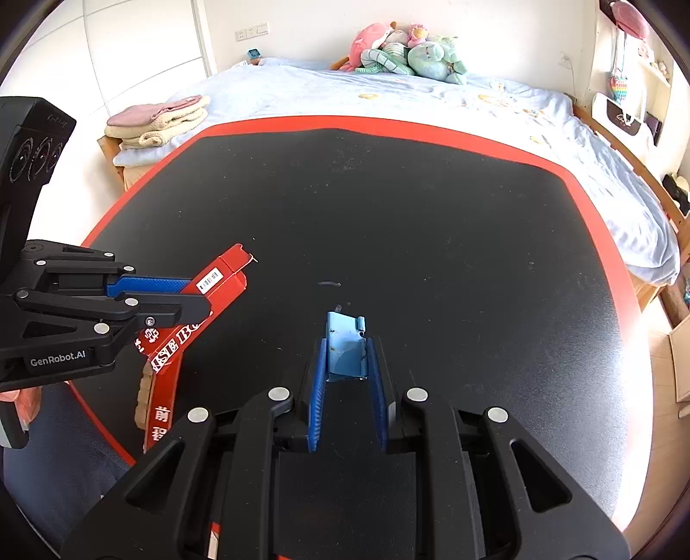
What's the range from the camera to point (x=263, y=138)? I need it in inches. 14.3 inches
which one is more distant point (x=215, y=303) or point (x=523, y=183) point (x=523, y=183)
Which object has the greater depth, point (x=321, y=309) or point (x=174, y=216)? point (x=174, y=216)
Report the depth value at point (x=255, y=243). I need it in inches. 8.7 inches
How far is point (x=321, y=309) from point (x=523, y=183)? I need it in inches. 11.4 inches
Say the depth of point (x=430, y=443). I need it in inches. 2.3 inches
